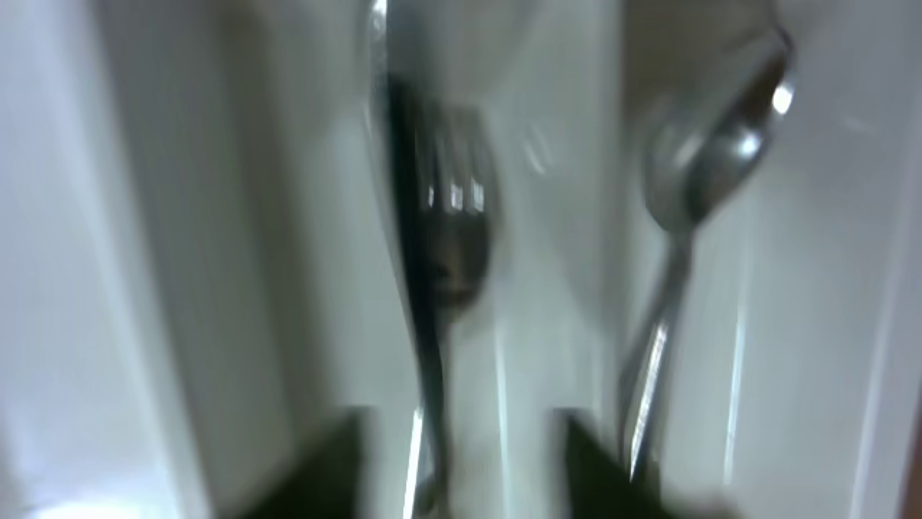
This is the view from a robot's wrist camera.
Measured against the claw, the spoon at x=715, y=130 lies right.
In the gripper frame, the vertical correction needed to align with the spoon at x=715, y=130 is 4.6 cm up.
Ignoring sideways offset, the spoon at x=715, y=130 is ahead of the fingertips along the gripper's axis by 8.2 cm.
